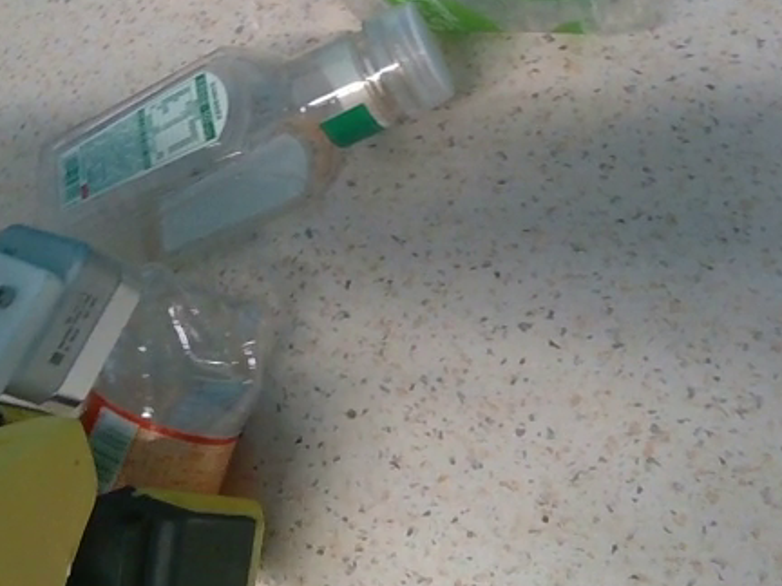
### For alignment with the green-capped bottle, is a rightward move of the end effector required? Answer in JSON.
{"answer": false}

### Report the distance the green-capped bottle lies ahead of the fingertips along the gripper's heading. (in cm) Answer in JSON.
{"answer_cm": 16.2}

